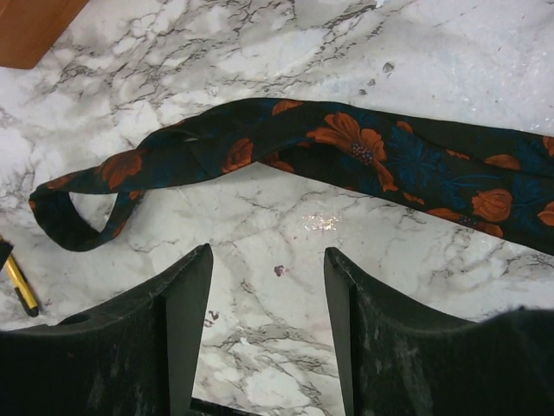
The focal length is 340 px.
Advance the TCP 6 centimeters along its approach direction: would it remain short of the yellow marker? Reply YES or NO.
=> YES
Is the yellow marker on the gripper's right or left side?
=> left
